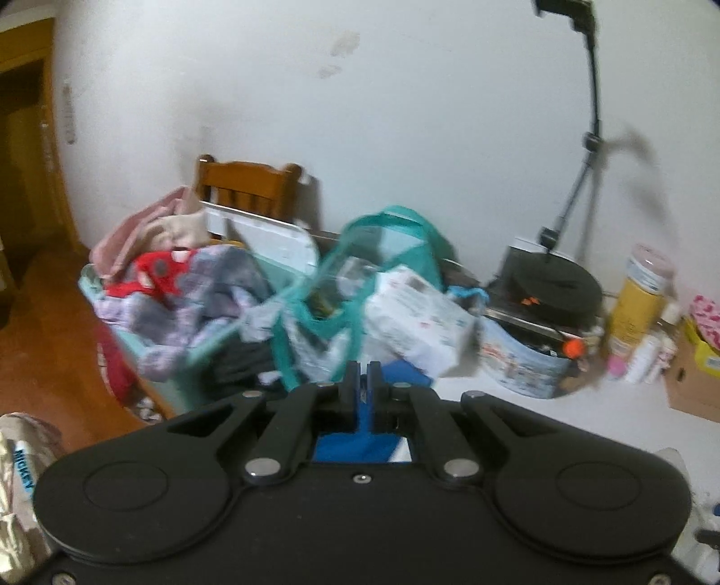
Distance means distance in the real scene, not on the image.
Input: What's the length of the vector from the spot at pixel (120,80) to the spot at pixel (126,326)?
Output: 1.280 m
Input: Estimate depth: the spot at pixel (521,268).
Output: 0.482 m
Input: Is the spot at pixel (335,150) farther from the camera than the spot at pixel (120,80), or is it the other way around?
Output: the spot at pixel (120,80)
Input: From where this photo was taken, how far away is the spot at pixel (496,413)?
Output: 0.083 m
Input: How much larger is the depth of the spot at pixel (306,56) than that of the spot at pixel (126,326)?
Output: 0.106 m
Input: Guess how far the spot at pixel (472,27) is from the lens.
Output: 0.437 m
